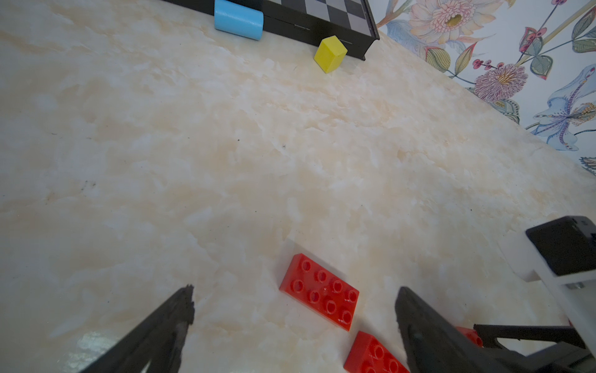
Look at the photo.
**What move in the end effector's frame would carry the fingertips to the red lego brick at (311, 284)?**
right 1.4 cm, down 6.3 cm, forward 5.8 cm

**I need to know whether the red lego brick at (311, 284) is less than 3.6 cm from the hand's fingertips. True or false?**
false

